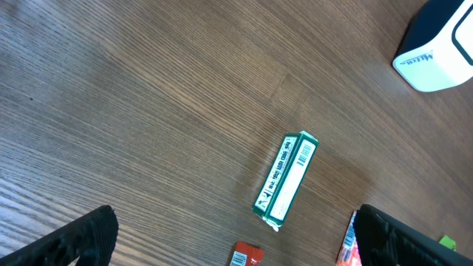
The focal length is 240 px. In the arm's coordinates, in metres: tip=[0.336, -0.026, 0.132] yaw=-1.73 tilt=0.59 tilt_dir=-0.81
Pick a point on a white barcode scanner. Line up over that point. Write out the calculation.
White barcode scanner: at (432, 62)
Spot straight below the gripper: (177, 167)
Gap right in the image: about 0.313 m
Gap up in the image: about 0.129 m
Image right, in the arm's axes = (cos(yaw), sin(yaw)) = (cos(-1.73), sin(-1.73)) = (-0.159, -0.987)
Image up, in the arm's axes = (-sin(yaw), cos(yaw)) = (0.987, -0.159)
Move = gap right * image right + gap up * image up = 0.313 * (-0.159, -0.987) + 0.129 * (0.987, -0.159) = (0.078, -0.329) m
Goal = tip + move = (0.336, -0.026) + (0.078, -0.329) = (0.414, -0.355) m
Length of the move = sqrt(0.078^2 + (-0.329)^2) = 0.338 m
Lined up before moving (within 0.02 m)? 0.338 >= 0.02, so no
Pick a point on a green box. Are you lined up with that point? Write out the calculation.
Green box: at (275, 199)
Spot straight below the gripper: (177, 167)
Gap right in the image: about 0.089 m
Gap up in the image: about -0.030 m
Image right, in the arm's axes = (cos(yaw), sin(yaw)) = (cos(-1.73), sin(-1.73)) = (-0.159, -0.987)
Image up, in the arm's axes = (-sin(yaw), cos(yaw)) = (0.987, -0.159)
Move = gap right * image right + gap up * image up = 0.089 * (-0.159, -0.987) + (-0.030) * (0.987, -0.159) = (-0.044, -0.083) m
Goal = tip + move = (0.336, -0.026) + (-0.044, -0.083) = (0.292, -0.109) m
Length of the move = sqrt((-0.044)^2 + (-0.083)^2) = 0.094 m
Lined up (within 0.02 m)? 0.094 >= 0.02, so no
